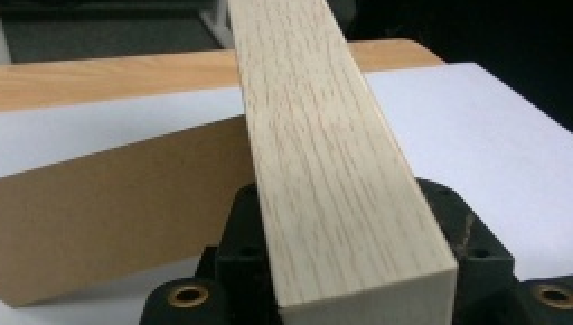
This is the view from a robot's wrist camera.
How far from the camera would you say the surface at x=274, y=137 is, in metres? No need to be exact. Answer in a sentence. The surface at x=274, y=137 sits about 0.08m away.
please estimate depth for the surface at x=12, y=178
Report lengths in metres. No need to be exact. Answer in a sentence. It's 0.23m away.
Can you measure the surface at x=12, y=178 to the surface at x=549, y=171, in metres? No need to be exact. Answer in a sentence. I'd say 0.43m.
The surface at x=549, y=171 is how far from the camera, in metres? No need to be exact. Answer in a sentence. The surface at x=549, y=171 sits about 0.44m away.
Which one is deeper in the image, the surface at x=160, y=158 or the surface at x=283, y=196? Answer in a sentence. I'd go with the surface at x=160, y=158.
